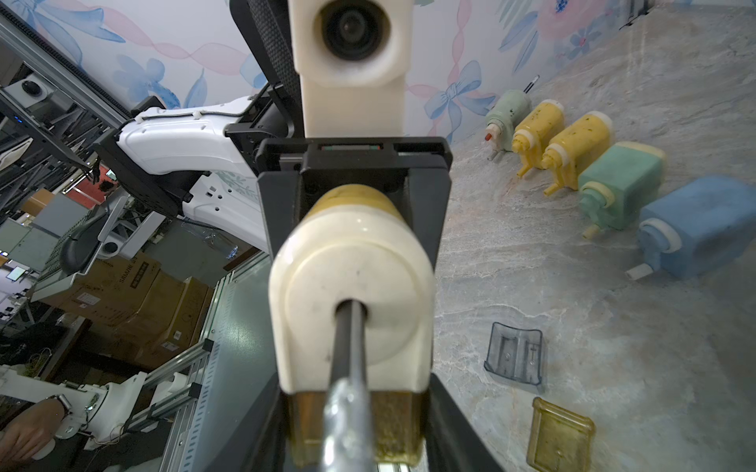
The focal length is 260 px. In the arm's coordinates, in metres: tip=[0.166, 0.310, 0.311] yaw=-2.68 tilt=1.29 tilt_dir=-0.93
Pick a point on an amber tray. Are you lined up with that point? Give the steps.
Amber tray: at (395, 425)
Spot straight below the gripper: (363, 387)
Error right in the image ≈ 0.014 m
Error up in the image ≈ -0.012 m
Image right, in the arm's axes = (cos(yaw), sin(yaw)) = (cos(-2.68), sin(-2.68)) = (-0.895, -0.445)
Image up, in the arm's axes = (-sin(yaw), cos(yaw)) = (0.445, -0.895)
Move = error right * image right + error up * image up = 0.014 * (-0.895, -0.445) + (-0.012) * (0.445, -0.895) = (-0.018, 0.005) m
New position = tip + move = (0.166, 0.310) + (-0.018, 0.005) = (0.148, 0.315) m
Length of the move = sqrt((-0.018)^2 + 0.005^2) = 0.019 m
Lined up (within 0.02 m)? 0.019 < 0.02, so yes
